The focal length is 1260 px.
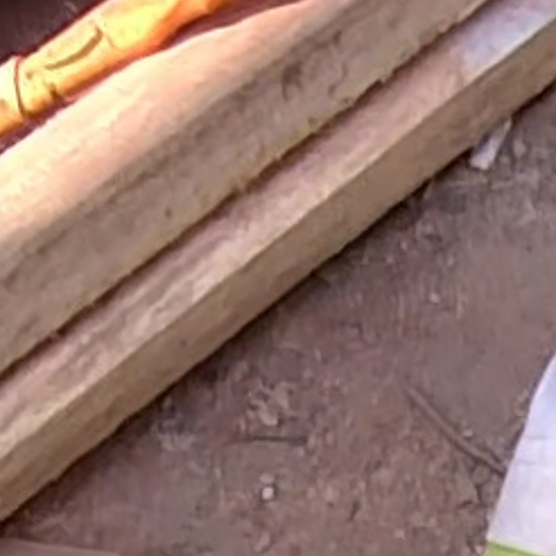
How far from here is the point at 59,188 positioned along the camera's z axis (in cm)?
47.1

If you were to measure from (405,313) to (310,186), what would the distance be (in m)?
0.081

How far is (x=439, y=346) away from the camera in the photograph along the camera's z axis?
22.13 inches

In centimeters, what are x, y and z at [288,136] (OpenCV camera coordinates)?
(0.4, -5.7, 51.6)

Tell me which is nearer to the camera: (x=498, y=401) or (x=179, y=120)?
(x=179, y=120)

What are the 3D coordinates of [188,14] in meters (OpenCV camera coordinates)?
(-0.036, -0.105, 0.516)

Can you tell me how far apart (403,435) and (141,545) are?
12.3 cm

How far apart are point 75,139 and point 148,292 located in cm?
6.5

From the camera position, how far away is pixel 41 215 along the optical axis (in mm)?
457

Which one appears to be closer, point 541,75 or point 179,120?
point 179,120

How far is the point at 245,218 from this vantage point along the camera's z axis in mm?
515

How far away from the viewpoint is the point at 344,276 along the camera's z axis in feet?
1.871

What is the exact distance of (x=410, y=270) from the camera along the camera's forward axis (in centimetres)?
57.3

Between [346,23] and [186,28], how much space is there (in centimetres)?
6.5

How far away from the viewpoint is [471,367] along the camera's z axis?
0.559m

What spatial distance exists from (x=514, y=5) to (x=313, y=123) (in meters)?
0.114

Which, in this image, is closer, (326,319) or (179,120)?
(179,120)

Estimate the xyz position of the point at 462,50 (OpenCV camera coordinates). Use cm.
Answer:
(8.0, -9.7, 55.5)

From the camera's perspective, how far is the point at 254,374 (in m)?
0.557

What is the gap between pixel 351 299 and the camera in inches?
22.32

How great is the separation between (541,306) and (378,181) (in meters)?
0.096
